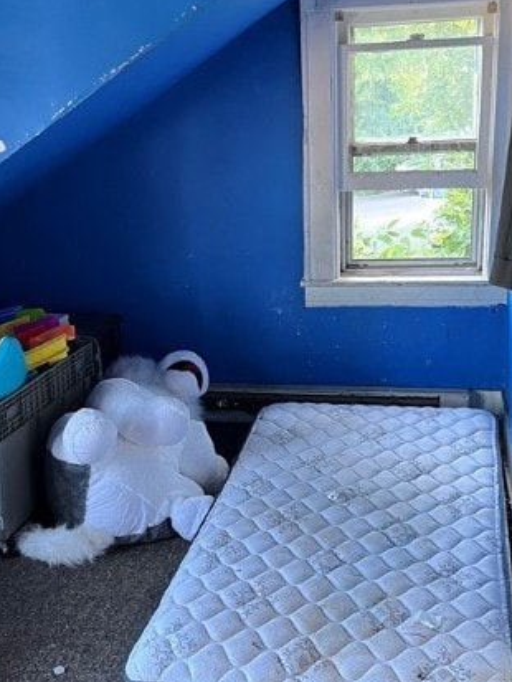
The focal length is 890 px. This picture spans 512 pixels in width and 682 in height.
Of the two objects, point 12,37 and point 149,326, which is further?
point 149,326

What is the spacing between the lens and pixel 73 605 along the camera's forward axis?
2.34 m

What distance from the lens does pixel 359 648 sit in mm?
1837

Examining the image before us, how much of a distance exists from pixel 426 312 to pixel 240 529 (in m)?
1.34

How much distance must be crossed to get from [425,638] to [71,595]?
1.02 meters

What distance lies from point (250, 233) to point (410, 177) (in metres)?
0.61

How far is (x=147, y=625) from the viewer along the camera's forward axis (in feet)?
6.82

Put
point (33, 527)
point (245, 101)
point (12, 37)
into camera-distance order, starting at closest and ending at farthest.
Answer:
point (12, 37) → point (33, 527) → point (245, 101)

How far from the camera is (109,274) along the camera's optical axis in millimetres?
3494

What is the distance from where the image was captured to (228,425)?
11.5ft

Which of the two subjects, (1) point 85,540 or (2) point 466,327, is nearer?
(1) point 85,540

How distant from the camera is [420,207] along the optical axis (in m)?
3.33

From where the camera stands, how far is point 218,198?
11.0 feet

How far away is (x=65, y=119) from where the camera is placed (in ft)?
7.74

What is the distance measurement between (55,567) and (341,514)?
838 mm

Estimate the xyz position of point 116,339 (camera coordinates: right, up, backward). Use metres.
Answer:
(-0.53, 0.00, -3.40)

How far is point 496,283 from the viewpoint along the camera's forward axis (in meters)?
2.04

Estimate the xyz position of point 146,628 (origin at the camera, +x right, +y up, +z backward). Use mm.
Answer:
(-256, -669, -2023)

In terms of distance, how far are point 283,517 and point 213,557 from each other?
11.9 inches

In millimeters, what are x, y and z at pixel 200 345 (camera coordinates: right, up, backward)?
(-218, -22, -3509)

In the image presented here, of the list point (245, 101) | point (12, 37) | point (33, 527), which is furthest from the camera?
point (245, 101)

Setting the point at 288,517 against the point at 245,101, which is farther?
the point at 245,101

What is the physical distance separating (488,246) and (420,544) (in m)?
1.37
